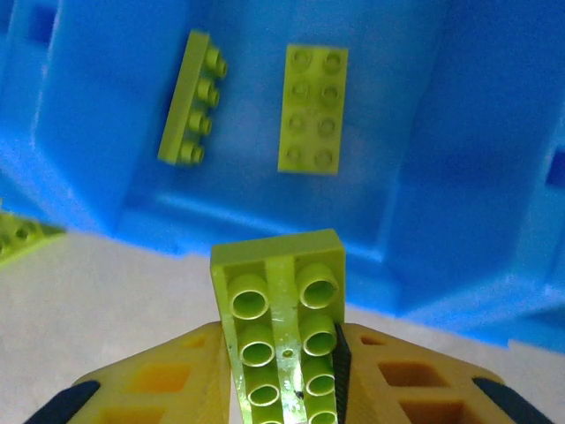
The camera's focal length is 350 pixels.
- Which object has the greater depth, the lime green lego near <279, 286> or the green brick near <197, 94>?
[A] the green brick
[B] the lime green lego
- A
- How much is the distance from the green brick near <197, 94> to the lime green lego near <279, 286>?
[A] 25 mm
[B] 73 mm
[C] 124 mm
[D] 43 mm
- C
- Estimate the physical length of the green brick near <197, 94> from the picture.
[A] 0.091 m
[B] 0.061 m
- B
